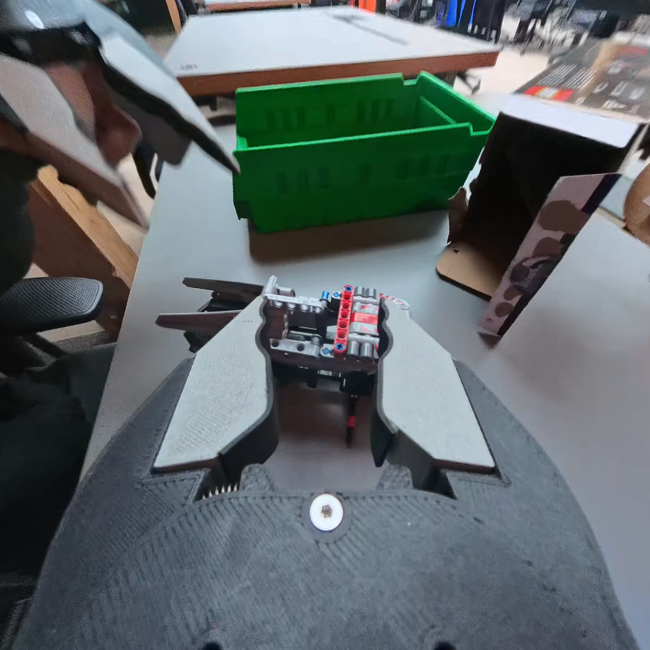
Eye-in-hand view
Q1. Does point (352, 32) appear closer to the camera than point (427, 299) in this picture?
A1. no

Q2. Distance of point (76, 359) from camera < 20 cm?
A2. no

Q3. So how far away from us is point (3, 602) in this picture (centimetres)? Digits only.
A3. 18.6

